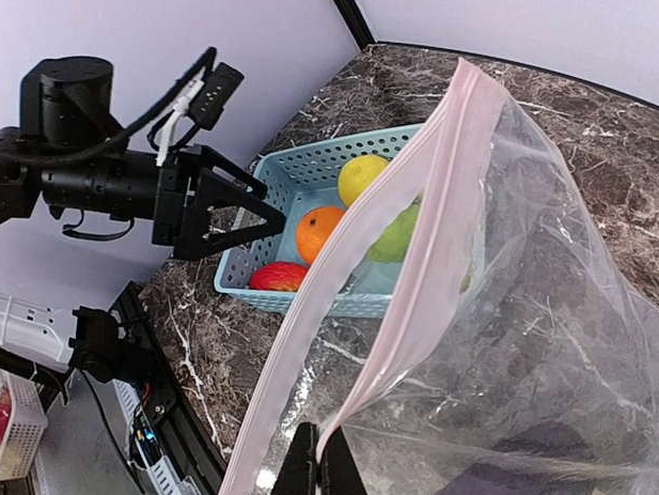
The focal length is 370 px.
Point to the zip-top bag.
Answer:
(499, 262)

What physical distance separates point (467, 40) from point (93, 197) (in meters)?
0.618

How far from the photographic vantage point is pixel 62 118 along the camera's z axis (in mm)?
200

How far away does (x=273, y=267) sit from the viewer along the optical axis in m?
0.428

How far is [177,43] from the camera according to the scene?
0.519m

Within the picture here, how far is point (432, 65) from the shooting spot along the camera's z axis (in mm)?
571

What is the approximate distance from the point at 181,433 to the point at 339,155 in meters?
0.431

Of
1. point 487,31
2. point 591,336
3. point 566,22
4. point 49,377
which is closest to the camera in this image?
point 591,336

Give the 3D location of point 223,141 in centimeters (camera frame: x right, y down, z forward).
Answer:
(-20.1, -20.2, 65.9)

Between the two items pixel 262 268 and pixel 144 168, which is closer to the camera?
pixel 144 168

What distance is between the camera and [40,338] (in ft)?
1.152

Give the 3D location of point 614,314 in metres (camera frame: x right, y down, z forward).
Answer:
(0.268, 0.062, 0.267)

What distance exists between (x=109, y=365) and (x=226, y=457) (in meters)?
0.202

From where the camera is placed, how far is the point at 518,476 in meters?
0.249

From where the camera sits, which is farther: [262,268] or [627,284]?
[262,268]

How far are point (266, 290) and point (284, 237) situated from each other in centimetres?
12.5

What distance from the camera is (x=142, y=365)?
478mm

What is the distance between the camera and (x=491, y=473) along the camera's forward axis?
0.261 m
